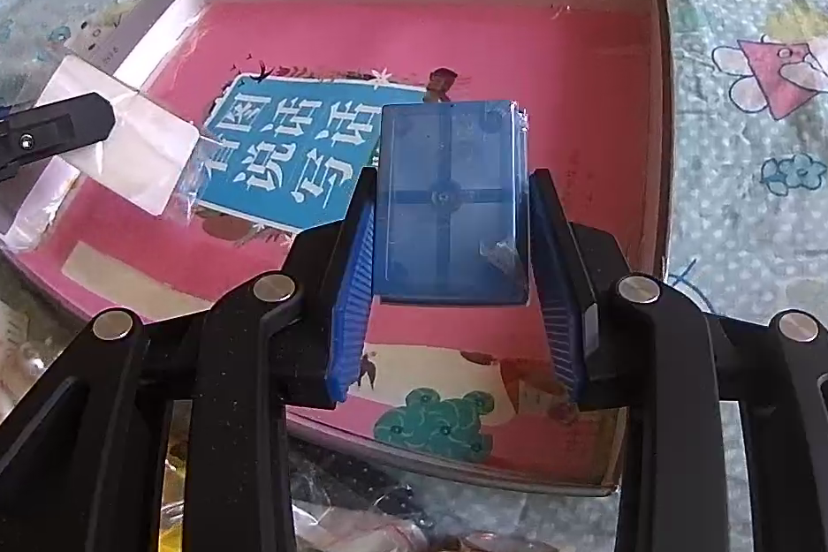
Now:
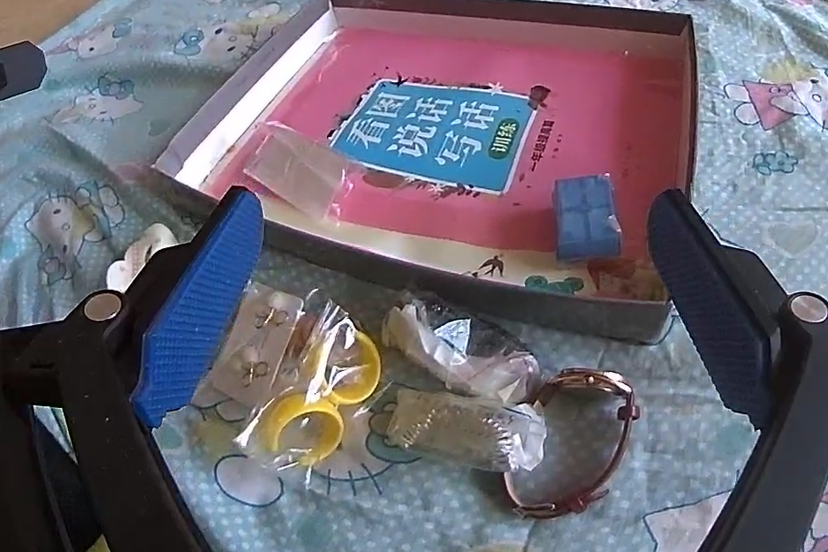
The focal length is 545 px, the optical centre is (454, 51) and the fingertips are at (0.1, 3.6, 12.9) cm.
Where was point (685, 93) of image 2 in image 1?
[654, 65]
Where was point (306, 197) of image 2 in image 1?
[139, 256]
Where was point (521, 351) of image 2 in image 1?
[404, 505]
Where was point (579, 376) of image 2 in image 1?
out of view
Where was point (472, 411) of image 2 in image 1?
out of view
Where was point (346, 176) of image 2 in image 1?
[187, 223]
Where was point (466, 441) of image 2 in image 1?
out of view
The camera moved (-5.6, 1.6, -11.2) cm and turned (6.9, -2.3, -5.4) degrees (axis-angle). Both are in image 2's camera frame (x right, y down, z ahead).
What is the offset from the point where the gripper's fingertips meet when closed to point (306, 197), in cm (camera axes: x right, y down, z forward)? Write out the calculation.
Match in image 1: (139, 256)
Lens distortion: too large to triangulate
Depth ≈ 30.2 cm
Right of the camera ≈ -8.7 cm
Down from the camera ≈ 8.5 cm
From the fingertips = (right, down, depth) − fingertips = (-8.7, 8.5, 30.2) − (0.1, 3.6, 12.9) = (-8.8, 4.9, 17.3) cm
Between the fingers? no
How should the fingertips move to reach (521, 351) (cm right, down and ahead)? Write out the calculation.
Match in image 1: (404, 505)
Lens distortion: too large to triangulate
Depth ≈ 21.1 cm
Right of the camera ≈ 2.9 cm
Down from the camera ≈ 13.1 cm
From the fingertips = (right, down, depth) − fingertips = (2.9, 13.1, 21.1) − (0.1, 3.6, 12.9) = (2.8, 9.5, 8.2) cm
Between the fingers? no
